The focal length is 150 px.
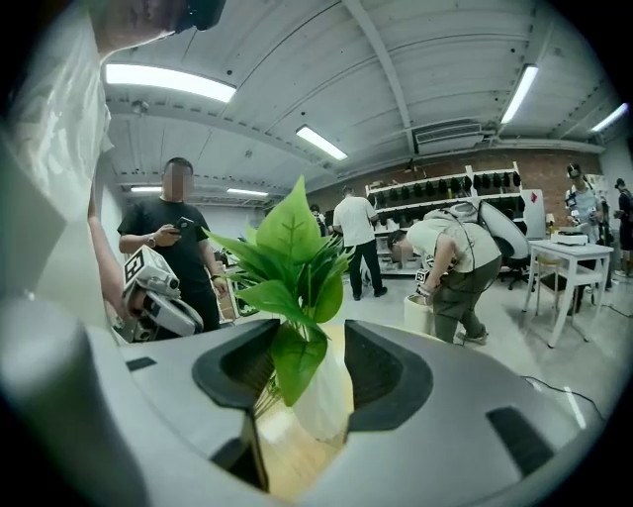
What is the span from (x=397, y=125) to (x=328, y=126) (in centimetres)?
124.4

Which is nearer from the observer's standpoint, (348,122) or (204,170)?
(348,122)

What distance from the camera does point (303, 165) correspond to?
11.403 feet

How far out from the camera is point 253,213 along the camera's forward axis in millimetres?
5447

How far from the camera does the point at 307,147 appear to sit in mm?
2691

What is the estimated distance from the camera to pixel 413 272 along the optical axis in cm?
255.2

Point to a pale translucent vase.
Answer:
(321, 401)

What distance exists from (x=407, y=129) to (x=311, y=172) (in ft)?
8.789

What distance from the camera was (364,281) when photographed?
275.2cm

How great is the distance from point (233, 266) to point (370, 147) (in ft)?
11.727

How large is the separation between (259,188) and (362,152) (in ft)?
9.952

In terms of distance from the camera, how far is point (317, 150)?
9.291 ft

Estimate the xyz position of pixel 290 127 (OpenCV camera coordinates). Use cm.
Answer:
(-40.3, -200.2, 203.2)

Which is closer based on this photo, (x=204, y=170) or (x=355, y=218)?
(x=355, y=218)

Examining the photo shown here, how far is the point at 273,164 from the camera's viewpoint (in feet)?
10.498

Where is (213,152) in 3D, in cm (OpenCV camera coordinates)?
(-192.5, -182.8, 221.5)

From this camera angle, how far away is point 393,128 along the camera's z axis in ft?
6.936
